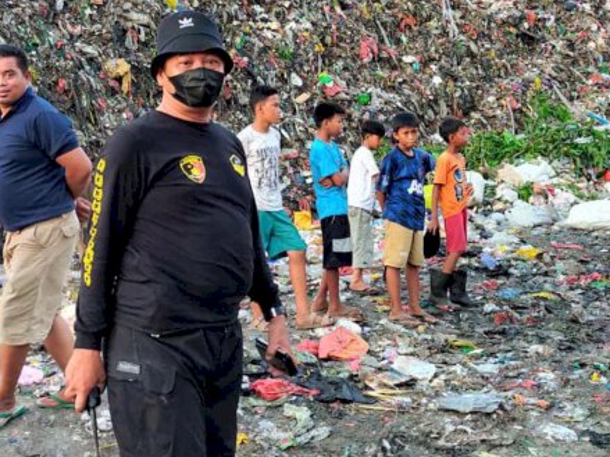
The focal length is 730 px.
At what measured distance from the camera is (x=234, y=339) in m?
2.34

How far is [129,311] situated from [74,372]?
0.24 m

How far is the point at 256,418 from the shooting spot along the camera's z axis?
402cm

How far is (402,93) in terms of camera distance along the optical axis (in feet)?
39.5

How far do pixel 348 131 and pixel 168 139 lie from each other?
28.5 ft

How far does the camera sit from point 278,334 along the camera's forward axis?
269 cm

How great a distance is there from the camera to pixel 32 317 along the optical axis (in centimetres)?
352

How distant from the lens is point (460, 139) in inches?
229

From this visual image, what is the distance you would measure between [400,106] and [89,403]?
10124 mm

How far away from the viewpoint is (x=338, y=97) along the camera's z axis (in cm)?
1114

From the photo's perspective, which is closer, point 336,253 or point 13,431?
point 13,431

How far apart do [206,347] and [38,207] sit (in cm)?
169

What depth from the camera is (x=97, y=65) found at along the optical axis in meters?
8.70

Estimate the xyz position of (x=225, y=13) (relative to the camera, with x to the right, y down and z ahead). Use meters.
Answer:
(-1.14, -3.08, 10.42)

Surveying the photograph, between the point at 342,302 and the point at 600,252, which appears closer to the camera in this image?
the point at 342,302

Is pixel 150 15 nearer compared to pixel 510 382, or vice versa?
pixel 510 382

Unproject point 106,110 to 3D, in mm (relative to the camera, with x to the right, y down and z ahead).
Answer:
(-2310, -1373, 8405)

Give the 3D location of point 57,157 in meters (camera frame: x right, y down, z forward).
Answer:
(-1.19, -0.34, 3.47)

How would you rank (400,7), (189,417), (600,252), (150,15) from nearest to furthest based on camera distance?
1. (189,417)
2. (600,252)
3. (150,15)
4. (400,7)

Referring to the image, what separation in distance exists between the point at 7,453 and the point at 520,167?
849cm

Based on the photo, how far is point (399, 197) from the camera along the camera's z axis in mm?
5560

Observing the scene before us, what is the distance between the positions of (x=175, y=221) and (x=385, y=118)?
9431 millimetres

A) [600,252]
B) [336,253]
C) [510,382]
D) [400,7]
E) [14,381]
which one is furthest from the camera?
[400,7]
